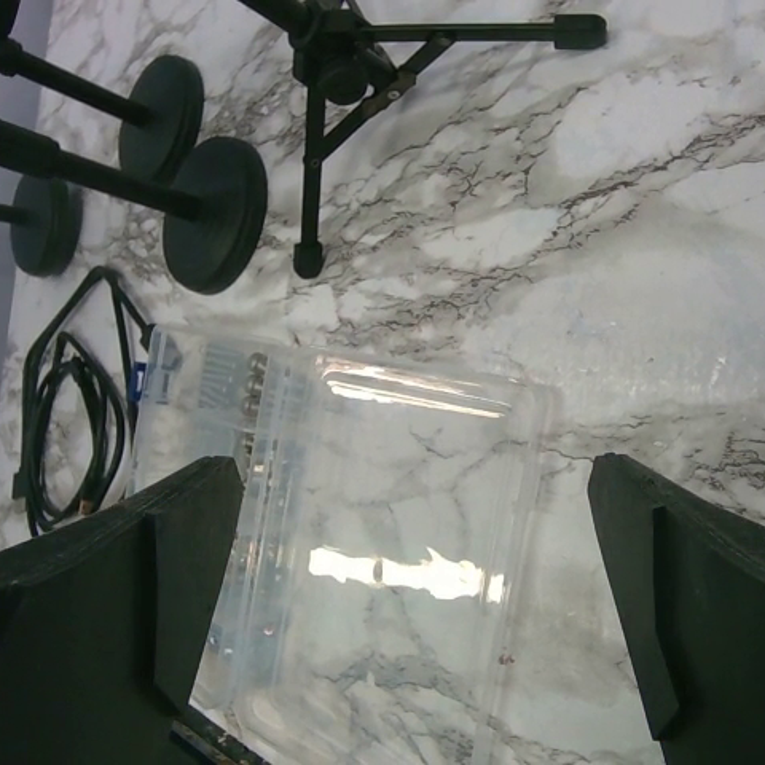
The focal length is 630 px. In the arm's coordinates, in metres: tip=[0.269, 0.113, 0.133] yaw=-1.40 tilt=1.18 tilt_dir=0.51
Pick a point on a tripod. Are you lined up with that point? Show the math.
Tripod: at (341, 59)
Spot straight below the gripper: (620, 479)
Offset right in the picture ≈ -0.091 m
Offset up in the picture ≈ 0.189 m
Picture right, in the arm's axes = (cos(yaw), sin(yaw)) = (cos(-1.40), sin(-1.40)) = (0.170, -0.985)
Picture up, in the arm's axes = (-sin(yaw), cos(yaw)) = (0.985, 0.170)
Move = offset right · picture right + offset up · picture up = -0.091 · (0.170, -0.985) + 0.189 · (0.985, 0.170) = (0.171, 0.122) m
Goal = tip + move = (0.269, 0.113) + (0.171, 0.122) = (0.440, 0.235) m
Distance to move = √(0.171² + 0.122²) = 0.210 m
Lined up (within 0.02 m)? 0.210 ≥ 0.02, so no
